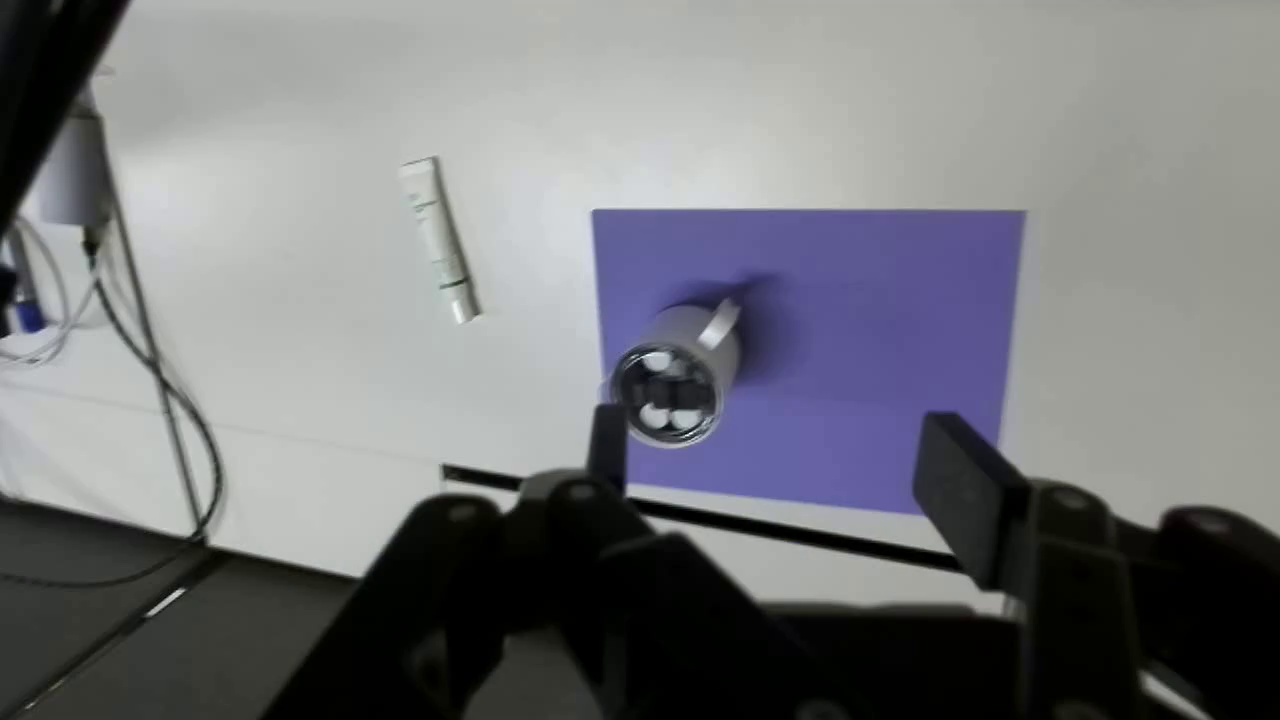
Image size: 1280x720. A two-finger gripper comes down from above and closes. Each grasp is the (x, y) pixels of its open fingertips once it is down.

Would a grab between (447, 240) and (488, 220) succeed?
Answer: No

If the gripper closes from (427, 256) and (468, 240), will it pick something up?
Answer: Yes

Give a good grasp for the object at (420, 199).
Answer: [[407, 225], [467, 200]]

